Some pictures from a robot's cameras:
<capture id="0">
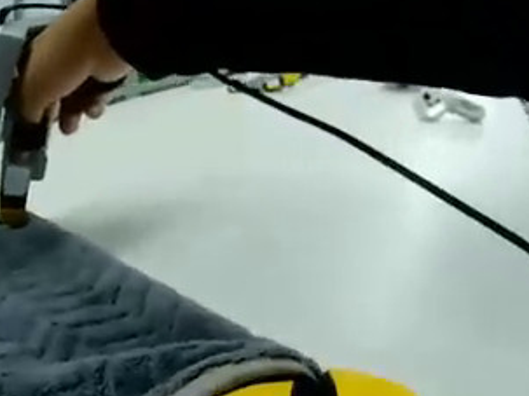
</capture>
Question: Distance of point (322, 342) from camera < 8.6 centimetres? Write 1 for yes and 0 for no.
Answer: 0

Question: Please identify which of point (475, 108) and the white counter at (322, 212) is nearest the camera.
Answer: white counter at (322, 212)

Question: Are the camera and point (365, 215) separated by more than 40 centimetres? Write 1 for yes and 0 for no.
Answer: 0

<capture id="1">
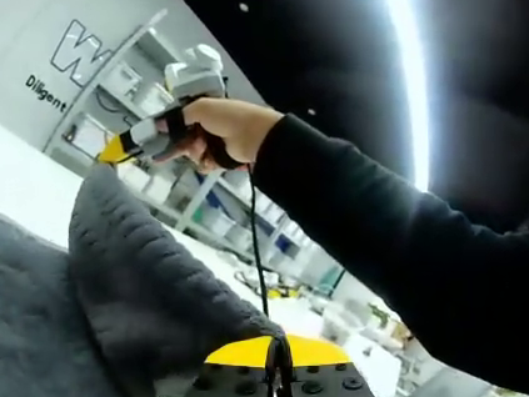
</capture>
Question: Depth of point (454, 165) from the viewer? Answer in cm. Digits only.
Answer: 254.6

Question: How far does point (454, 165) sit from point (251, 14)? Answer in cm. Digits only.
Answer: 281.8

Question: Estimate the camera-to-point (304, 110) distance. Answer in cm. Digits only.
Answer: 336.8

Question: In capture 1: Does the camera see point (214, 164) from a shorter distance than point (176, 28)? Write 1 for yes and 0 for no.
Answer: 1

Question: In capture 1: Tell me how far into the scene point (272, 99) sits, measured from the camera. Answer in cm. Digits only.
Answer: 342.5

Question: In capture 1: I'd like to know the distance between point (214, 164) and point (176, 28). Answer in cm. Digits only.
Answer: 272.1

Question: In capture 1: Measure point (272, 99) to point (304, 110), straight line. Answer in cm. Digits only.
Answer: 46.5

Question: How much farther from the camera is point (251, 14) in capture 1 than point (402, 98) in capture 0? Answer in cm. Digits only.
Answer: 145.7

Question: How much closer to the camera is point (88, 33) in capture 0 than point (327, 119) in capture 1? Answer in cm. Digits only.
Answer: 312.8

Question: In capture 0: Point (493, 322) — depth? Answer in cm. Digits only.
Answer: 15.2

